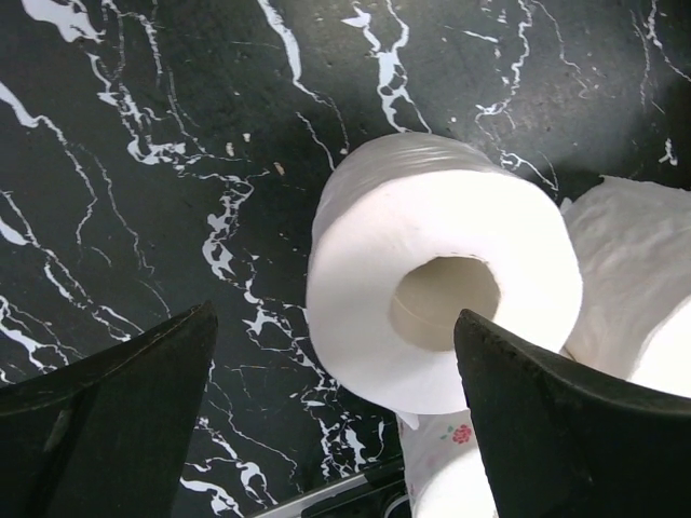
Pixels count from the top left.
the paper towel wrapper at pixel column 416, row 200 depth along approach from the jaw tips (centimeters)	2.5
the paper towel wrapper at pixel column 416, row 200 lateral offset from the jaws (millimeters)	right 28
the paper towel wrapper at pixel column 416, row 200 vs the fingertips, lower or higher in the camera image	higher
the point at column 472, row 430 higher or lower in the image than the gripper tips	lower
